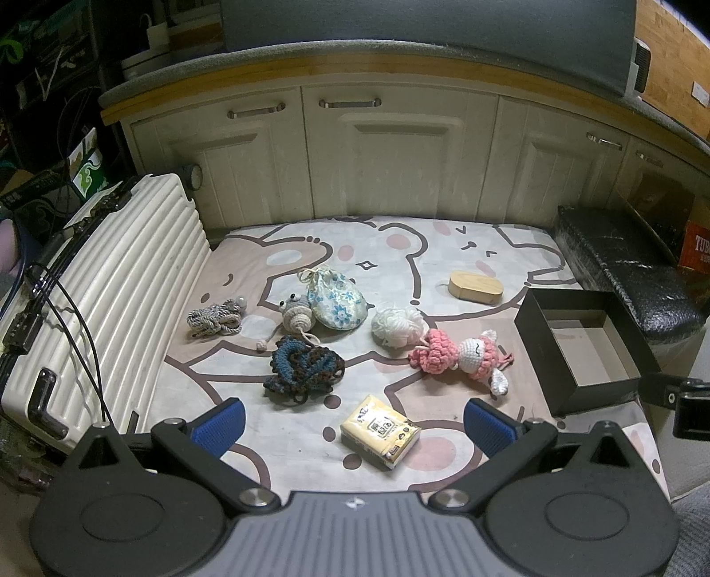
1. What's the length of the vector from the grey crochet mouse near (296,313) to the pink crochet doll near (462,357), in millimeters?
The segment joining the grey crochet mouse near (296,313) and the pink crochet doll near (462,357) has a length of 224 mm.
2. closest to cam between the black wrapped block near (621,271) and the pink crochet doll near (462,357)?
Between the black wrapped block near (621,271) and the pink crochet doll near (462,357), the lens is nearest to the pink crochet doll.
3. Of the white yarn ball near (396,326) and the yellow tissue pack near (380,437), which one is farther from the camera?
Between the yellow tissue pack near (380,437) and the white yarn ball near (396,326), the object deeper in the scene is the white yarn ball.
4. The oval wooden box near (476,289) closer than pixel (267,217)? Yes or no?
Yes.
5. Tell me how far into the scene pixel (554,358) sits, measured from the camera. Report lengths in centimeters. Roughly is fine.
The distance from the camera to pixel (554,358) is 37 cm.
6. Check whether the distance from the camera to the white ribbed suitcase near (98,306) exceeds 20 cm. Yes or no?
Yes.
